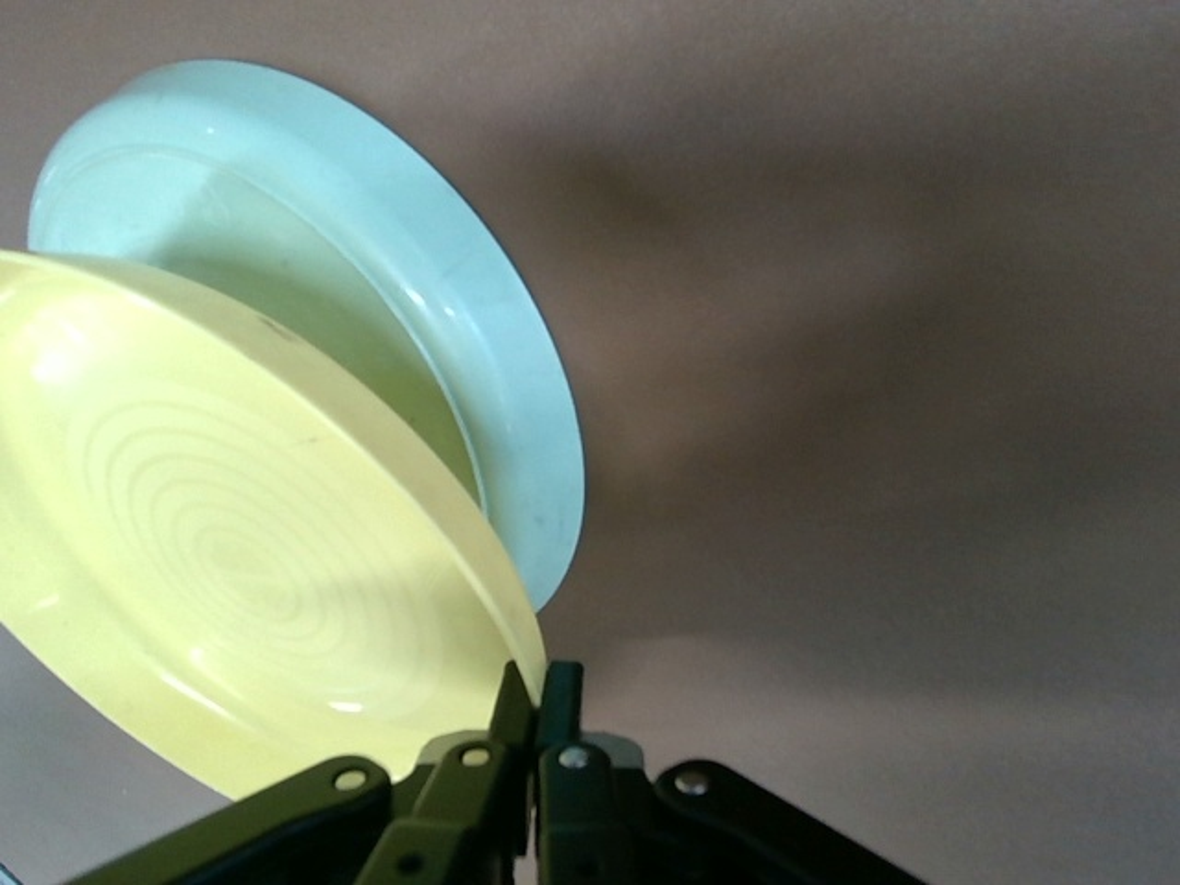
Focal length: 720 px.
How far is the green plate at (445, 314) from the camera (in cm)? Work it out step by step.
Real size ≈ 13.7 cm
Edges: (97, 108), (582, 454)
Apparent size = √((582 − 97)² + (454 − 108)²) = 596 px
Distance = focal length × real size ÷ apparent size = 720 × 13.7 ÷ 596 = 16.6 cm
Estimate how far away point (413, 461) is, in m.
0.126
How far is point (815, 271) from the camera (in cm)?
13.4
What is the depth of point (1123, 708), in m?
0.149
